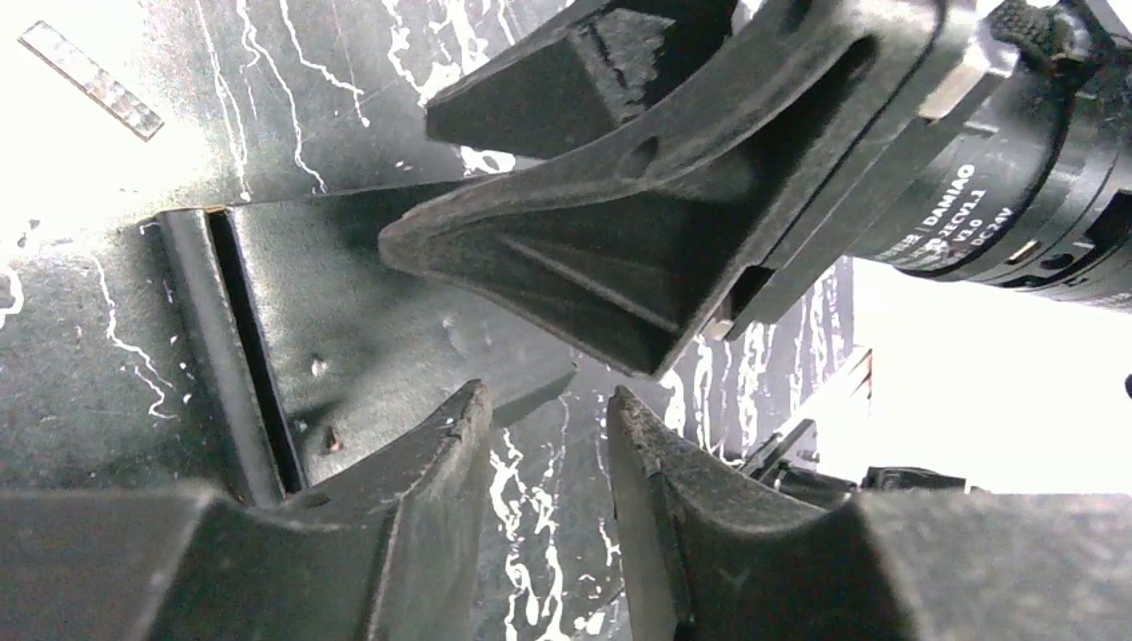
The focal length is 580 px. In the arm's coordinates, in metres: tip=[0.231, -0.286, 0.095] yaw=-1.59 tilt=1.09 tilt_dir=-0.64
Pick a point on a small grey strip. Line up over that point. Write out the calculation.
Small grey strip: pixel (40, 39)
Spot straight below the gripper: (426, 373)
Error right in the picture ≈ -0.086 m
Error up in the picture ≈ 0.083 m
Picture right, in the arm's axes = (cos(yaw), sin(yaw)) = (cos(-1.59), sin(-1.59)) = (-0.019, -1.000)
Picture up, in the arm's axes = (-sin(yaw), cos(yaw)) = (1.000, -0.019)
Move = error right × picture right + error up × picture up = -0.086 × (-0.019, -1.000) + 0.083 × (1.000, -0.019) = (0.085, 0.084) m
Target = tip + move = (0.231, -0.286) + (0.085, 0.084) = (0.316, -0.202) m
Distance to move = √(0.085² + 0.084²) = 0.120 m
Lined up before the move (within 0.02 m)? 0.120 ≥ 0.02, so no
